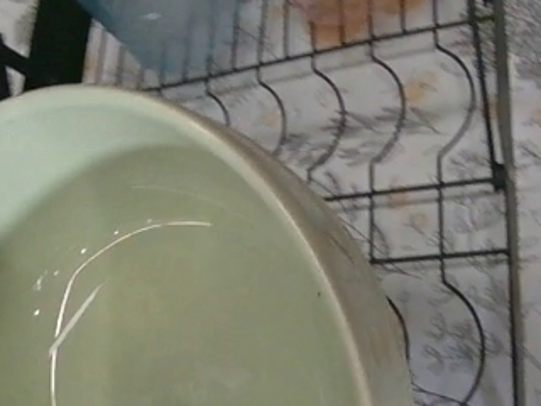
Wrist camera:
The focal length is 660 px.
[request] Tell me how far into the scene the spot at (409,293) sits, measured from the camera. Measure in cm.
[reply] The depth is 34.0cm.
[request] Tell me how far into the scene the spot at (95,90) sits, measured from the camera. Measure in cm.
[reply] The depth is 14.4cm.
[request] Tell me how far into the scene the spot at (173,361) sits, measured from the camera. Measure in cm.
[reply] The depth is 19.9cm.
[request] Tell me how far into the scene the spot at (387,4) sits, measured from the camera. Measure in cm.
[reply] The depth is 39.9cm.
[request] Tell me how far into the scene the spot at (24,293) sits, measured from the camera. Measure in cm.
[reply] The depth is 19.9cm.
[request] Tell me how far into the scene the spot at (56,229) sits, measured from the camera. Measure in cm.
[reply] The depth is 19.5cm.
